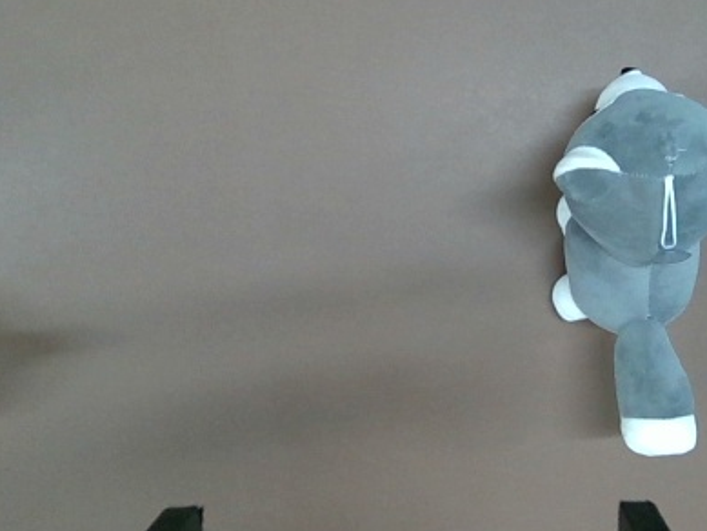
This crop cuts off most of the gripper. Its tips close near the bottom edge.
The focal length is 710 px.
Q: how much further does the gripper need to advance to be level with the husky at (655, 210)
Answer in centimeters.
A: 28.6 centimetres
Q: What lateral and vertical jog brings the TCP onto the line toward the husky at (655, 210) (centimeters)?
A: 13.7 centimetres to the right, 5.8 centimetres up
